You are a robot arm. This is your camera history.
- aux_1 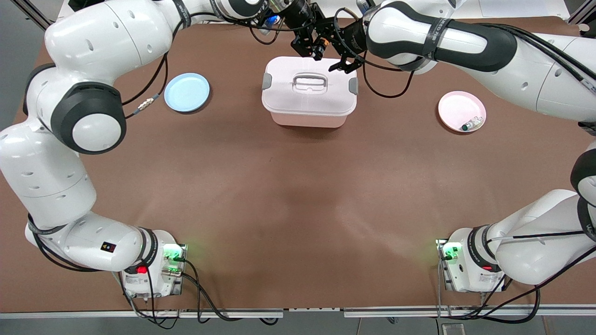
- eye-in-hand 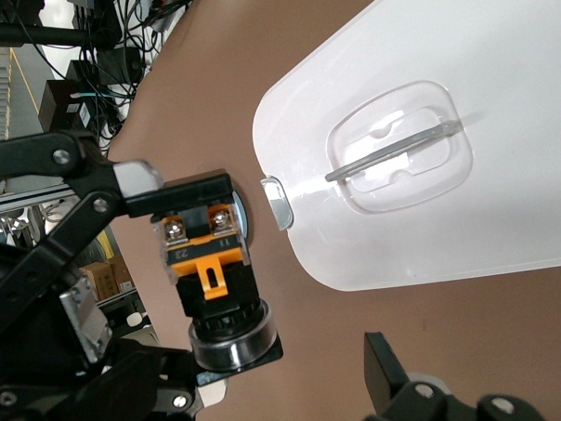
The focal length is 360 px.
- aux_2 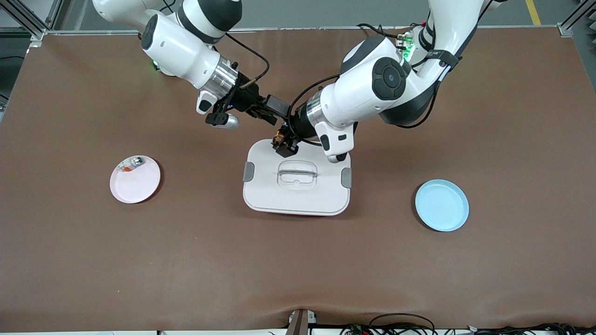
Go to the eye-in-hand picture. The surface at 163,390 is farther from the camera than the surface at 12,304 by 37 mm.
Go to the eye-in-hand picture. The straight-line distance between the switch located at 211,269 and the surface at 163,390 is 84 mm.
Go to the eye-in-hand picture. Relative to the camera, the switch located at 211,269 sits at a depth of 185 mm.
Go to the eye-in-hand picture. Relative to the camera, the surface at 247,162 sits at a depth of 678 mm.
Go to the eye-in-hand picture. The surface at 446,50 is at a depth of 261 mm.
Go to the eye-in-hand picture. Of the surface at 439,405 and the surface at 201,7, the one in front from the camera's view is the surface at 439,405.
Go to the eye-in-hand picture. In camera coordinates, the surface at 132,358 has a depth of 132 mm.
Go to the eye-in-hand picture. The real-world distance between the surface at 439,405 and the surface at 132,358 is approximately 104 mm.
